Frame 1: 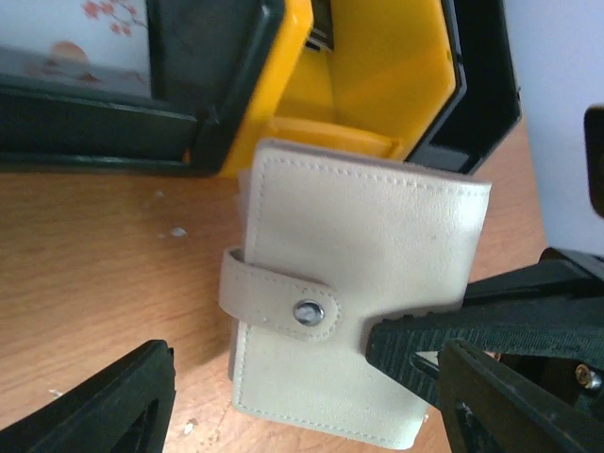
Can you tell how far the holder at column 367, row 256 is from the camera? 12.1 centimetres
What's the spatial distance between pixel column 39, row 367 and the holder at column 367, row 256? 11.7 centimetres
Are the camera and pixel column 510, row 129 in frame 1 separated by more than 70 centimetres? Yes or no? no
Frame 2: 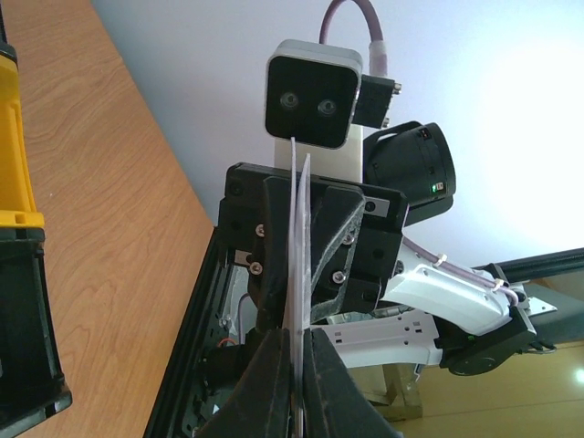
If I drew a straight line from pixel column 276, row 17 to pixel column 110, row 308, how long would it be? 46.7 centimetres
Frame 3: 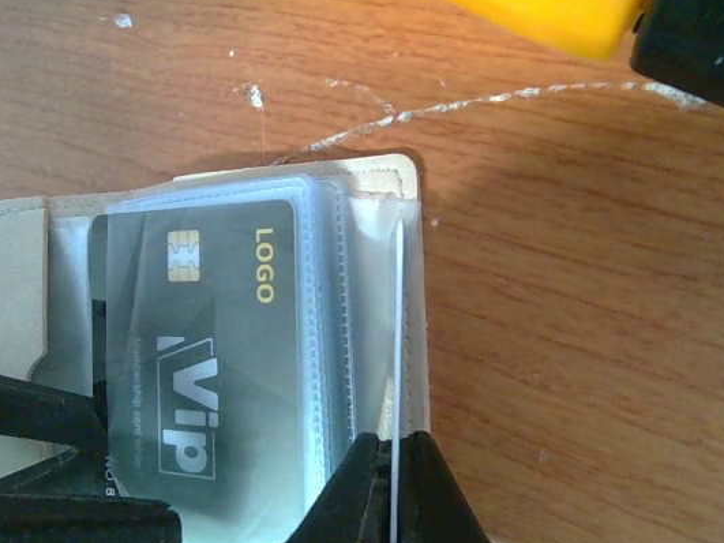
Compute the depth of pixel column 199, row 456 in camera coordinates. 11.5 centimetres
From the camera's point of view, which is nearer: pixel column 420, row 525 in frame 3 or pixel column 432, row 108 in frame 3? pixel column 420, row 525 in frame 3
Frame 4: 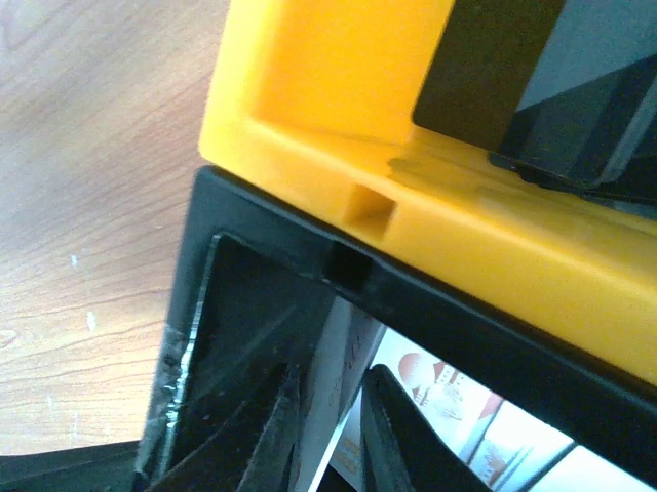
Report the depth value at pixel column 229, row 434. 6.2 centimetres
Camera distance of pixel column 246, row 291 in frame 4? 9.1 centimetres
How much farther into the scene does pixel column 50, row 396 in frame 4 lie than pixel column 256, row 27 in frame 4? 21.9 centimetres
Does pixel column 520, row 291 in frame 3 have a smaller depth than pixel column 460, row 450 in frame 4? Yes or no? yes
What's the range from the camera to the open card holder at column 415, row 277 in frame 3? 11.1 centimetres
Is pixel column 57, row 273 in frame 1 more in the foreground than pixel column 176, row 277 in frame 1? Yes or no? yes
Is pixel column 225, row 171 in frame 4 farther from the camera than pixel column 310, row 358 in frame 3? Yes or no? no
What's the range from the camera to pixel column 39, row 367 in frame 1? 12.4 centimetres
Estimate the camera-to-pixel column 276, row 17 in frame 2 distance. 53.9 centimetres
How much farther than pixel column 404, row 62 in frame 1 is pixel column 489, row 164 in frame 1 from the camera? 23.5 centimetres
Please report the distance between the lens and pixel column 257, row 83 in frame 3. 12.9 centimetres
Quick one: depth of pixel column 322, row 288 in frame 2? 17.5 centimetres
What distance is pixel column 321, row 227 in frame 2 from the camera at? 15.1 centimetres
